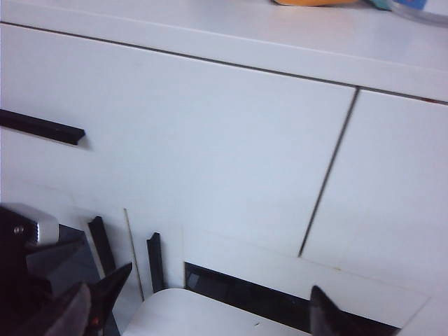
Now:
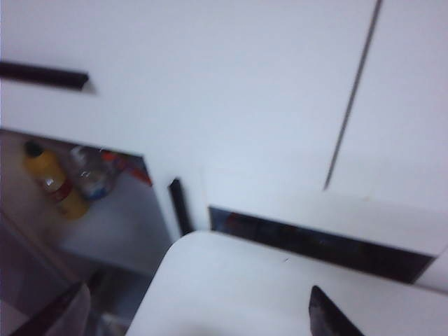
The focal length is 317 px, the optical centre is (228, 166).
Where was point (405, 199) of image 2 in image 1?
[371, 271]
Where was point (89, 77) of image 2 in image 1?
[84, 134]
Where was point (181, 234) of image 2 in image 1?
[154, 290]
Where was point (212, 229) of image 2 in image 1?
[185, 287]
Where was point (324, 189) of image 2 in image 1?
[298, 256]
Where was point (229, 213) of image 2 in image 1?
[205, 270]
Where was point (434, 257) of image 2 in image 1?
[399, 328]
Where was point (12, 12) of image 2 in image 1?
[19, 70]
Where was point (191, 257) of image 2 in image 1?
[162, 316]
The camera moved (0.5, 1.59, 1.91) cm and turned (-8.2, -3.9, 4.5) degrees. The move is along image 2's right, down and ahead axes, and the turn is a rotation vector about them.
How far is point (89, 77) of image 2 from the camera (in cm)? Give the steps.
Match in image 1: (84, 134)
Lens distortion: small
Without the rotation = (84, 134) rotated by (8.2, 3.9, -4.5) degrees = (103, 99)
Shift in y = 99 - 77 = 22 px
Pixels from centre = 99 - 166 = -67 px
Depth = (focal length × move down - pixels from centre × move ahead) / shift = (317 × 1.59 - (-67) × 1.91) / 22 = (504.03 - (-127.97)) / 22 = 632 / 22 = 28.7 cm
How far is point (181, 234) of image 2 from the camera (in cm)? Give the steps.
Match in image 1: (154, 290)
Lens distortion: small
Without the rotation = (154, 290) rotated by (8.2, 3.9, -4.5) degrees = (187, 243)
Shift in y = 243 - 234 = 9 px, too small to triangulate
Depth by eye ≈ 43.4 cm
